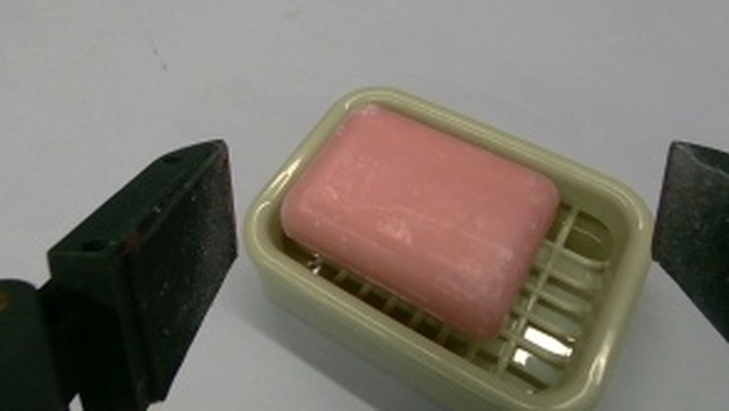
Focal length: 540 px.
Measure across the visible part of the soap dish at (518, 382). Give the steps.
Real size ≈ 11.8 cm
Edges: (282, 172), (618, 340)
Apparent size = √((618 - 282)² + (340 - 172)²) = 376 px
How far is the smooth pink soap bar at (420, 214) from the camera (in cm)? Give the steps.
Real size ≈ 7.5 cm
Edges: (311, 162), (529, 266)
Apparent size = √((529 - 311)² + (266 - 162)²) = 242 px
Depth = focal length × real size / apparent size = 540 × 7.5 / 242 = 16.7 cm
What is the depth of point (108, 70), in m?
0.270
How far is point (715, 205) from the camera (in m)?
0.084
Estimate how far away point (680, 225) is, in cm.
9.3
